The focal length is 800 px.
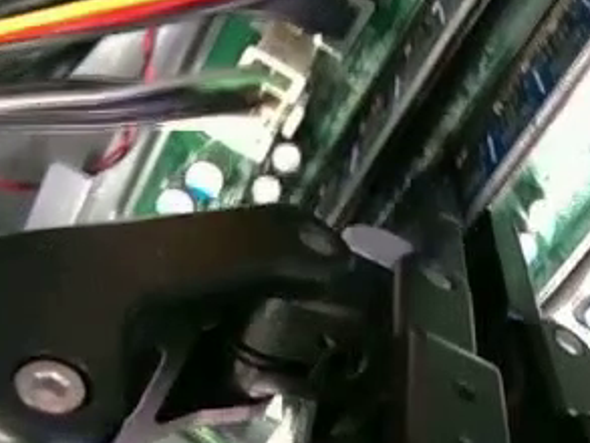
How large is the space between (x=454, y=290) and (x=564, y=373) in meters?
0.021

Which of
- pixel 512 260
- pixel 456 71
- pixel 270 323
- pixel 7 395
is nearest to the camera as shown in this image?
pixel 7 395

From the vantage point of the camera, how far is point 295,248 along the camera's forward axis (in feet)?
0.371

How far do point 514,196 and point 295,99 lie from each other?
2.26 inches

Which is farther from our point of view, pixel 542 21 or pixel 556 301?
pixel 556 301

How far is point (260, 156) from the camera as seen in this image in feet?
0.511

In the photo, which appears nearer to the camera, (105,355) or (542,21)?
(105,355)

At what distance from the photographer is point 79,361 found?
7.8 centimetres

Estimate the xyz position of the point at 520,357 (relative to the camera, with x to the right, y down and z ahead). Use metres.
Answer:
(0.035, 0.021, 0.119)

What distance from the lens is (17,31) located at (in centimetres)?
11.9

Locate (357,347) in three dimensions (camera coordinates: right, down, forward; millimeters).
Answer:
(9, 18, 112)

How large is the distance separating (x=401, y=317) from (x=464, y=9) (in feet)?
0.199

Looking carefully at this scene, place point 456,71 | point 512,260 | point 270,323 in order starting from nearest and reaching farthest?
1. point 270,323
2. point 512,260
3. point 456,71

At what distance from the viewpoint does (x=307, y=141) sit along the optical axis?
17.0cm

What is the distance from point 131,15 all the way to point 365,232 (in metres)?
0.048

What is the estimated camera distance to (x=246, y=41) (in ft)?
0.545

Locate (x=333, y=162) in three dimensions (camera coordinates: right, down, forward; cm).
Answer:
(0.8, -1.2, 16.9)

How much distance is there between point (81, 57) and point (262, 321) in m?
0.051

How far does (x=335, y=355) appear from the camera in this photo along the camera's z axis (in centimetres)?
11.2

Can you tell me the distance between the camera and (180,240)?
104 millimetres

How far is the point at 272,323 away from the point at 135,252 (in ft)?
0.073

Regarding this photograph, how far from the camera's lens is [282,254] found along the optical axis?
11.1cm

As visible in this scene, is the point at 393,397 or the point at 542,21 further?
the point at 542,21
